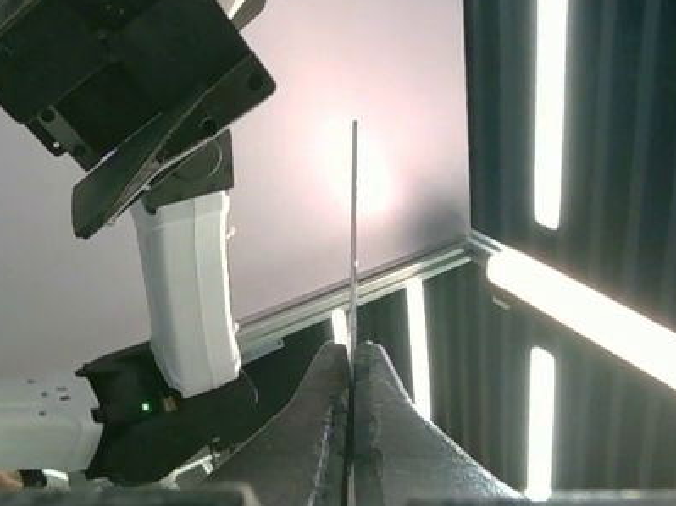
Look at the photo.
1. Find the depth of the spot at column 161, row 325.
Approx. 20.9 inches.
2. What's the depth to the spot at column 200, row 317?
Approx. 20.9 inches.
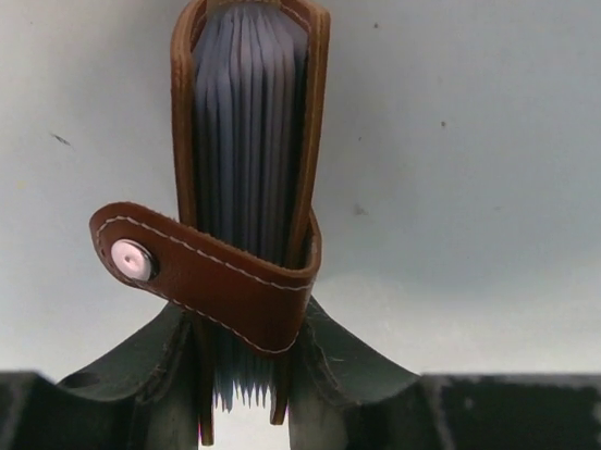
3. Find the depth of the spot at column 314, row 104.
Approx. 3.8 inches.
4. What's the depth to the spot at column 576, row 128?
Approx. 4.9 inches.
